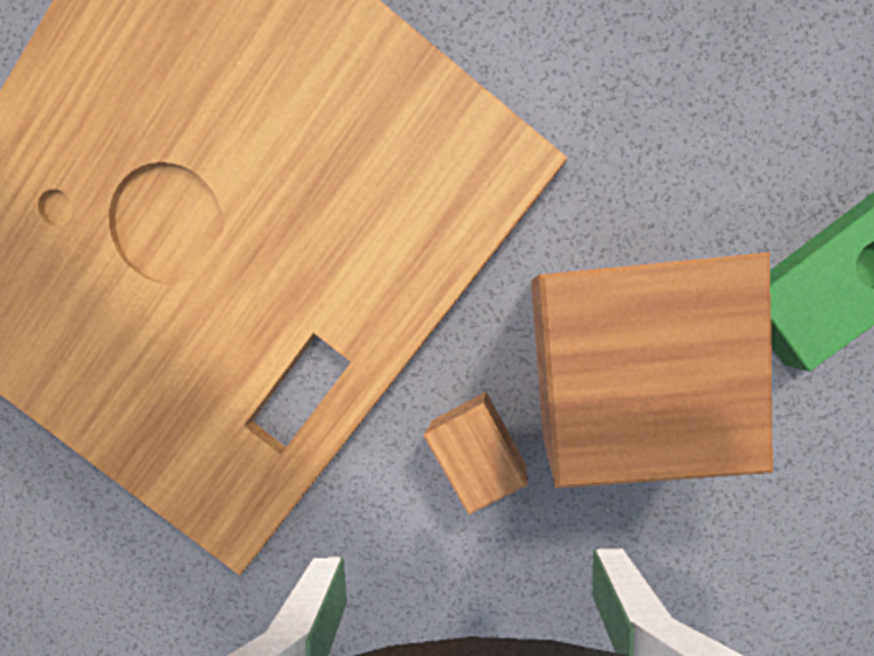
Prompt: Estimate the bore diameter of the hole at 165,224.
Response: 1.7 inches

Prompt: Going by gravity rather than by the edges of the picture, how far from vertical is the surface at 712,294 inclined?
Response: 90 deg

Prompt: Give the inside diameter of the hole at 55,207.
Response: 0.5 inches

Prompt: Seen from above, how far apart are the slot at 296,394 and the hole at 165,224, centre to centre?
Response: 3.1 inches

